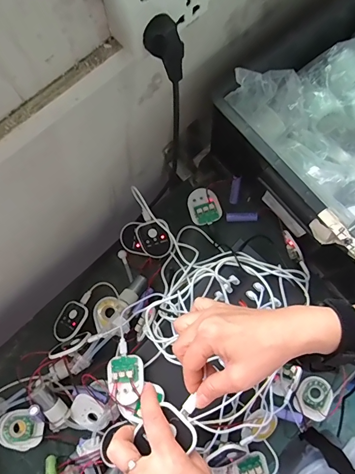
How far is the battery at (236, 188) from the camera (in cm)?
57.1
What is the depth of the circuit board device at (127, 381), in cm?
46.1
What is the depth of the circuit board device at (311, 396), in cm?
52.9
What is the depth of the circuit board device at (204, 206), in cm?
57.7
